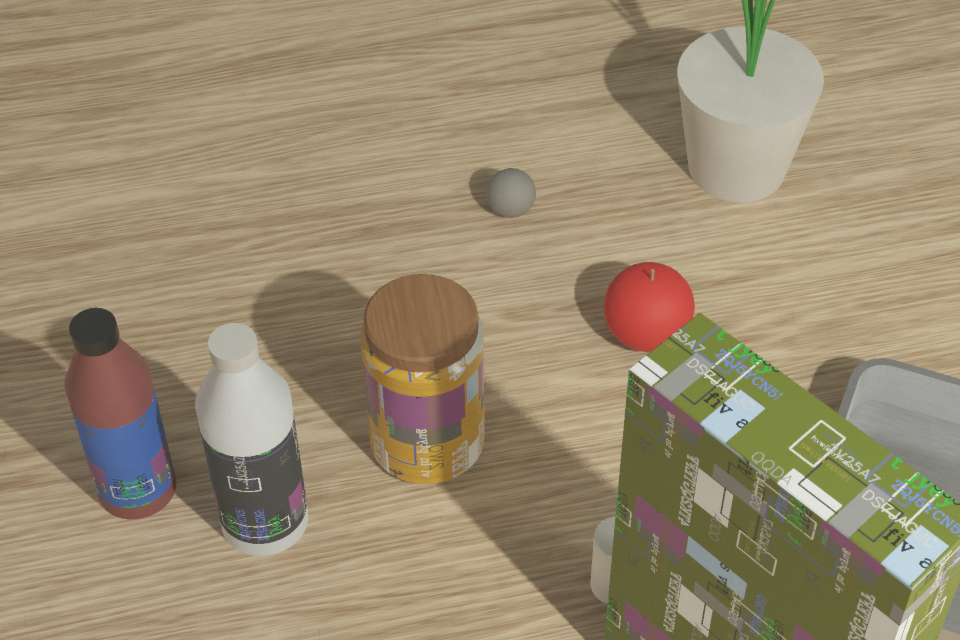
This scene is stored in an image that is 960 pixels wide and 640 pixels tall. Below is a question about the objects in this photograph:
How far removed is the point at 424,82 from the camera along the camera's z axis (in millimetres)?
1543

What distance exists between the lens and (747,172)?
1.412 metres

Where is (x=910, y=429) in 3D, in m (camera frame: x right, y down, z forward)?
(0.314, 0.080, 1.297)

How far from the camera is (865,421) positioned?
1302 mm

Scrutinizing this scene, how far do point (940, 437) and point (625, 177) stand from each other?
0.343 metres

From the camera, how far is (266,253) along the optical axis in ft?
4.648

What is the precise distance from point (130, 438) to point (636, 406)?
39.1cm

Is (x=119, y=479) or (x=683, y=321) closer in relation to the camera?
(x=119, y=479)

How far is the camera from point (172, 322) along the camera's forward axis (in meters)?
1.372

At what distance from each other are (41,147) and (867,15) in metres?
0.733

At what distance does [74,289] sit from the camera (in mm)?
1394

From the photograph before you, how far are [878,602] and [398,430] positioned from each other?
42.7 cm

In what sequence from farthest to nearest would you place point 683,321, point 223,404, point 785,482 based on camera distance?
point 683,321
point 223,404
point 785,482

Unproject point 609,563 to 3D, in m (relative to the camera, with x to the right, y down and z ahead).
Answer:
(0.085, 0.160, 1.169)

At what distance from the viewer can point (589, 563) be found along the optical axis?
1230mm

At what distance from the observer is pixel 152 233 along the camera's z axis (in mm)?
1432

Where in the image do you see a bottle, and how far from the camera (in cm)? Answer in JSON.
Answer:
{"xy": [251, 445], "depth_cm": 113.7}

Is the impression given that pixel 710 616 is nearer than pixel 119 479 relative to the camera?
Yes
